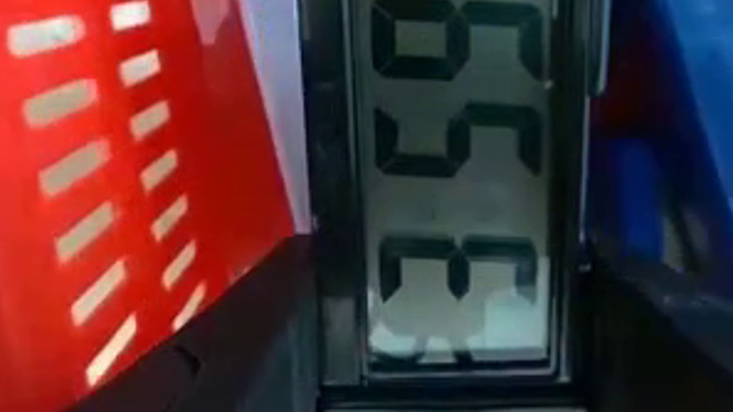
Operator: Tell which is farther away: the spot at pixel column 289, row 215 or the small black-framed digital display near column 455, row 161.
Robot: the spot at pixel column 289, row 215
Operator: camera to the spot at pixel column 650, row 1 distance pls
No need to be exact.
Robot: 0.10 m
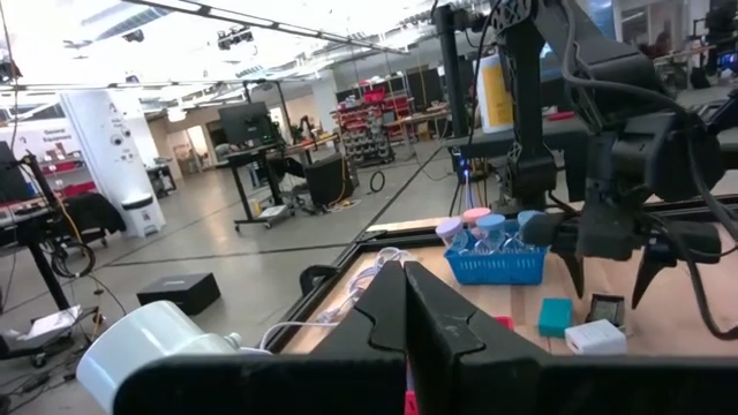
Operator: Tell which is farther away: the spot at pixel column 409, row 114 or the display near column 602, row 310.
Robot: the spot at pixel column 409, row 114
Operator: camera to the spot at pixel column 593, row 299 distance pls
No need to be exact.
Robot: 0.46 m
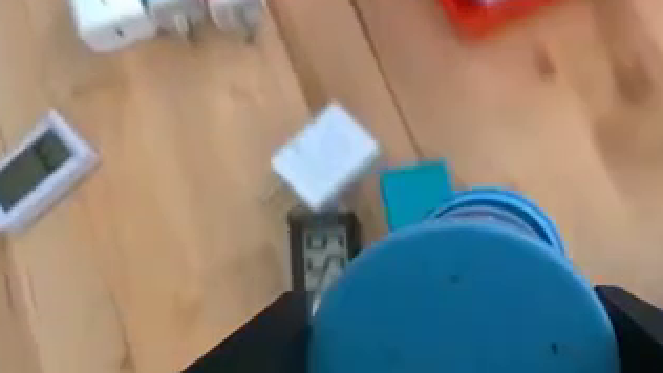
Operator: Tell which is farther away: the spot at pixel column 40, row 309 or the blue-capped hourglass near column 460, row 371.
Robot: the spot at pixel column 40, row 309
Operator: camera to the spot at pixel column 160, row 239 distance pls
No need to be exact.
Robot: 0.37 m
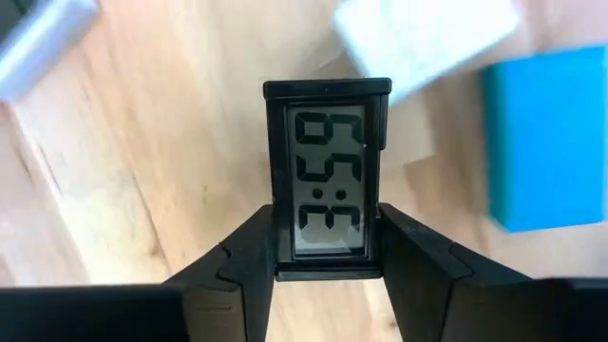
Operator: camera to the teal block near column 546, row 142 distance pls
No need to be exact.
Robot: 0.11 m
